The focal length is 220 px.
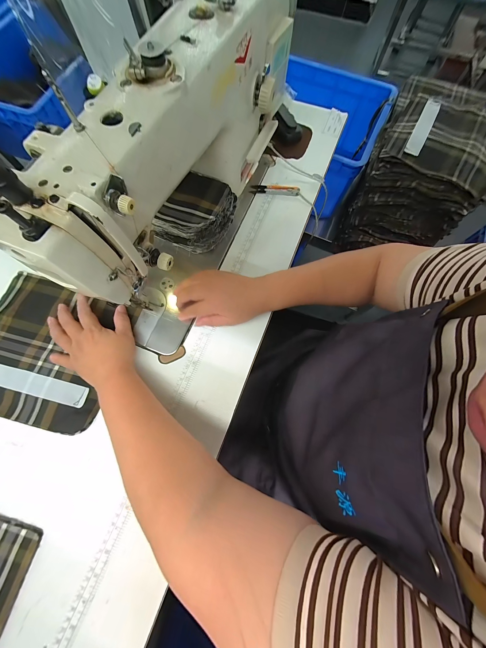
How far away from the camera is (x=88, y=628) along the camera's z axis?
0.874 ft

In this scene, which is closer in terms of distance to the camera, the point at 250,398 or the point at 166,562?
the point at 166,562

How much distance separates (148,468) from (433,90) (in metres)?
1.08

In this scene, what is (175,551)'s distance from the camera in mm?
183

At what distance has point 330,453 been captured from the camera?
22.2 cm

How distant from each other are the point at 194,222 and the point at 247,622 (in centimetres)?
43.9

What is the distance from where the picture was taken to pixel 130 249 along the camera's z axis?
202 millimetres

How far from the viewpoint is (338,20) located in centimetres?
147.1

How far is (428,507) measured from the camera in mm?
131

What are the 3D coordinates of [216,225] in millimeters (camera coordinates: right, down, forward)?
(-47, -172, 392)

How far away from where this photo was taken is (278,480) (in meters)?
0.43

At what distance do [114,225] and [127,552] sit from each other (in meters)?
0.40

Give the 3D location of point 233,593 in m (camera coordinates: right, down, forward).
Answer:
(-0.007, 0.189, 0.158)

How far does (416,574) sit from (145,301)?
420mm

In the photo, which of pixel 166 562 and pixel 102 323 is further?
pixel 102 323

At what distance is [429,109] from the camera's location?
0.50m

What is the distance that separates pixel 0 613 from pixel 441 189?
3.159ft

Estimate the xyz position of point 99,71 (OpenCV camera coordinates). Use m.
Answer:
(-0.284, -0.499, 0.443)

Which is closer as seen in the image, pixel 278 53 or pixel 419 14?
pixel 278 53

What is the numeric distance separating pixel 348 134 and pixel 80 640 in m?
1.23

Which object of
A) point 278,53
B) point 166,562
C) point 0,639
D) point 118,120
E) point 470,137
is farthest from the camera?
point 470,137

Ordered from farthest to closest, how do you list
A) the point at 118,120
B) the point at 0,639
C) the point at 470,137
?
the point at 470,137, the point at 0,639, the point at 118,120

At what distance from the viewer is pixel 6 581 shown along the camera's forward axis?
276 mm
